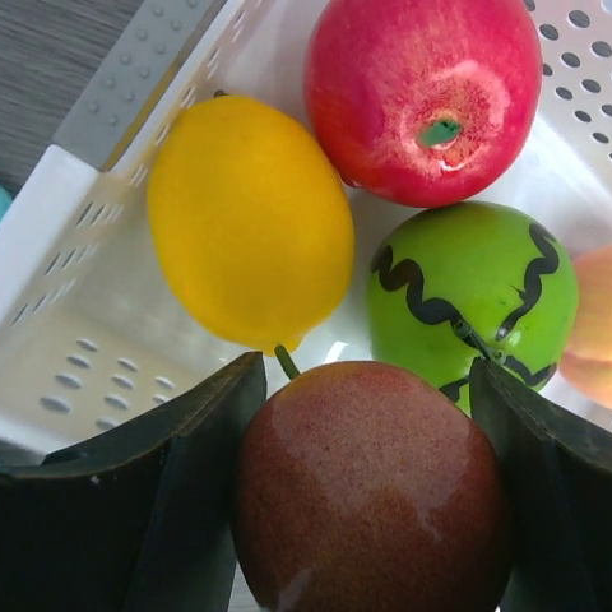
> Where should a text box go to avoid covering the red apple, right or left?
left
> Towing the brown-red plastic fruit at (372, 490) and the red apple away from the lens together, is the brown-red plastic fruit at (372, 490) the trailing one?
yes
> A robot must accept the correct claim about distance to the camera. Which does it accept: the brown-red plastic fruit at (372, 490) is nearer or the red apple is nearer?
the brown-red plastic fruit is nearer
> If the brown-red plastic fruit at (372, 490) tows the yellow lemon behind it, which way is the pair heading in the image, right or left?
right
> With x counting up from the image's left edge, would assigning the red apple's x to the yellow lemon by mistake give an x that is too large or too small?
too large
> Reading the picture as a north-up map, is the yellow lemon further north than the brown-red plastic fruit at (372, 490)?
yes
